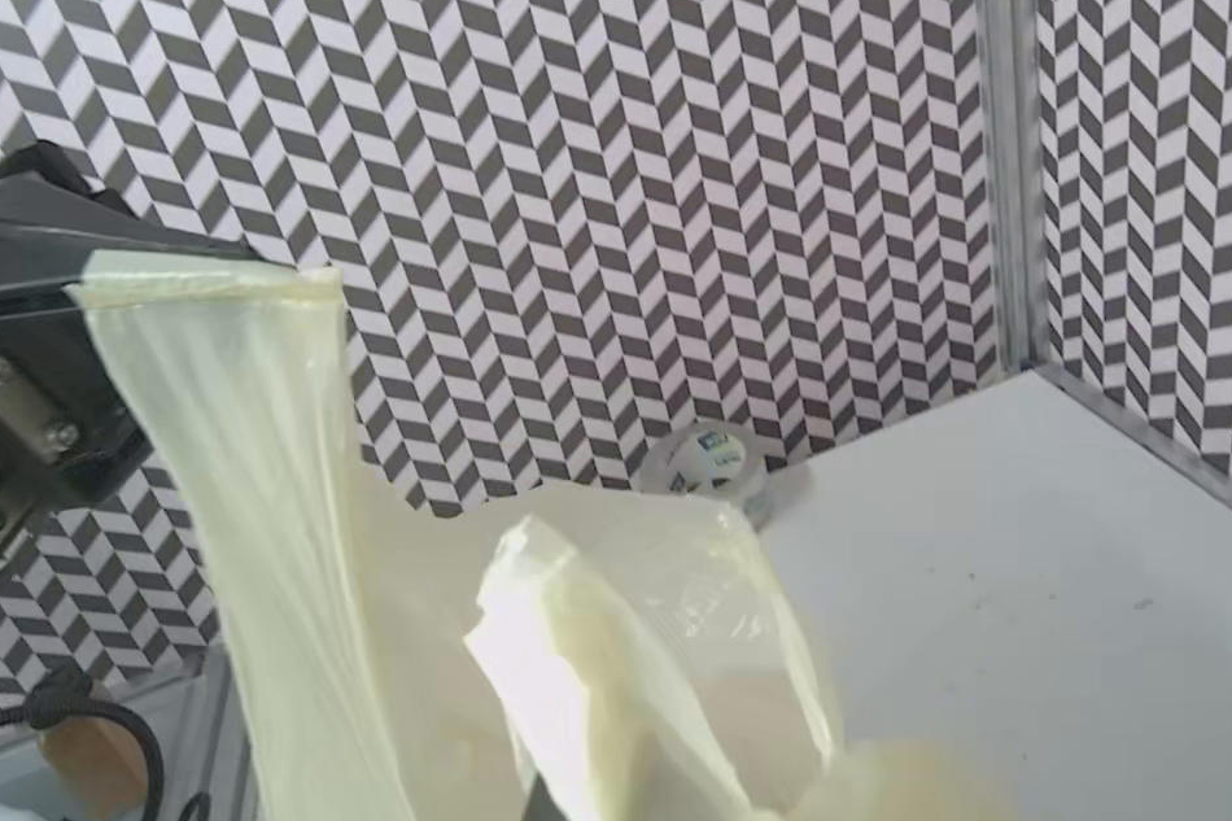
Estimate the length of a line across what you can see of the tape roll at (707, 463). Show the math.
Physical span ≈ 10.1 cm
Edge pixels: (651, 448), (768, 483)
Span in the image = √((768 − 651)² + (483 − 448)²) = 122 px
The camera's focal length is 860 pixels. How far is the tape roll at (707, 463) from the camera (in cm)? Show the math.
Depth = focal length × physical span / span in the image = 860 × 10.1 / 122 = 71.2 cm
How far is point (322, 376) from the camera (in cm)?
17.4
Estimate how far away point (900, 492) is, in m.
0.703
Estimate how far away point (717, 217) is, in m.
0.729
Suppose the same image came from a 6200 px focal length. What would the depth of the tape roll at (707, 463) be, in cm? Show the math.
Depth = focal length × physical span / span in the image = 6200 × 10.1 / 122 = 513.3 cm
